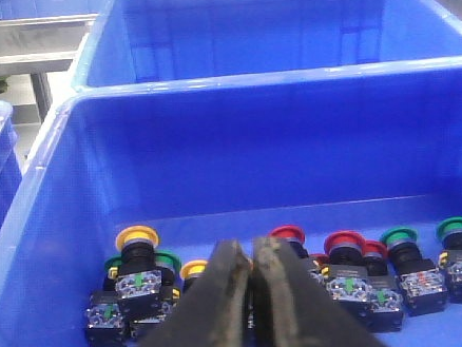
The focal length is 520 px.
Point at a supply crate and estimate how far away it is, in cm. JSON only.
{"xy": [282, 27], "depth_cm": 79.2}
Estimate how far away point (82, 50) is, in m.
0.58
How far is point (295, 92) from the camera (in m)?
0.49
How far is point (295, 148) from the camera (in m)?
0.53
